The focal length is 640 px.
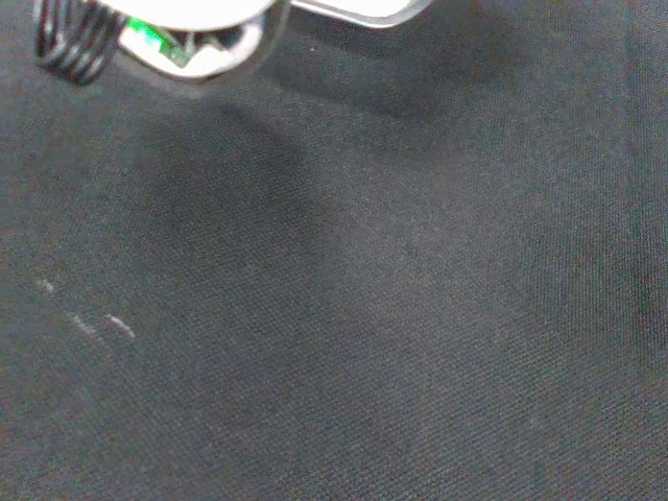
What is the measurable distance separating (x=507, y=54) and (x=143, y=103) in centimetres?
8.6

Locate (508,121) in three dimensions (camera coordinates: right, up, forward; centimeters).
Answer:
(3.9, 3.0, 14.7)

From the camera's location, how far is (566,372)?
12.3 centimetres

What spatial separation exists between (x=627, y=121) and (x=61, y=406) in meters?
0.136

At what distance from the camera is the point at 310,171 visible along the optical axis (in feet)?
0.433

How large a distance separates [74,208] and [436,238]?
0.070 meters

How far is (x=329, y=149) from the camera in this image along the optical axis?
13.5cm

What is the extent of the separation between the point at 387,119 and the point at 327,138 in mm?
15

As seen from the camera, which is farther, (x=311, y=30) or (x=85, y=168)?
(x=311, y=30)

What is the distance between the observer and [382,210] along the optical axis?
131mm

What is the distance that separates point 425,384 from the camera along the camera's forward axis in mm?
117

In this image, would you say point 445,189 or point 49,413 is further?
point 445,189

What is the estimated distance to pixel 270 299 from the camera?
0.119 meters

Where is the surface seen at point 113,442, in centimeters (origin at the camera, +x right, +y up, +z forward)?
(-3.6, -3.1, 10.4)

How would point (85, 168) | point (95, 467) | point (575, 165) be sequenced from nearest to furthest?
point (95, 467) < point (85, 168) < point (575, 165)

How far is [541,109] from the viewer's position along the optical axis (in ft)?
0.492

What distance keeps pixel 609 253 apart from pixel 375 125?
0.186 ft

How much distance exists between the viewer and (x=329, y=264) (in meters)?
0.124

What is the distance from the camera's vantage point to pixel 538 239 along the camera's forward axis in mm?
135

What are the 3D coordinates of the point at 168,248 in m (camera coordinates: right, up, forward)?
(-0.031, 0.000, 0.120)

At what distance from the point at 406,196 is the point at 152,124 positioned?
0.054 metres

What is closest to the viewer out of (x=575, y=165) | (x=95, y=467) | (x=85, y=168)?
(x=95, y=467)

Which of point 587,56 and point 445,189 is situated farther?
point 587,56
